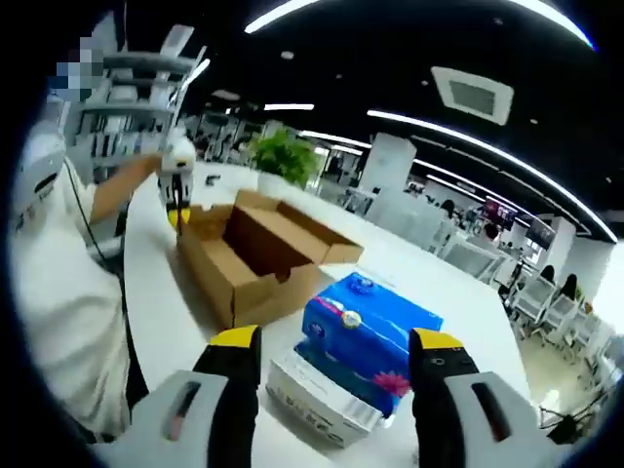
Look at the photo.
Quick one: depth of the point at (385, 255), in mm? The point at (385, 255) appears at a camera distance of 771 mm.
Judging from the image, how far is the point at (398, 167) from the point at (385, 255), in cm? A string stretched from the point at (398, 167) to the point at (385, 255) would measure 467.9 cm.
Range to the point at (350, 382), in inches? The point at (350, 382) is at a depth of 7.1 in.
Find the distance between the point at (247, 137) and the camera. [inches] The distance between the lens and the point at (247, 137) is 186.8 in.
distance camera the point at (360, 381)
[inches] Looking through the camera, the point at (360, 381) is about 7.0 in away.
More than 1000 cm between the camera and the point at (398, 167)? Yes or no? no
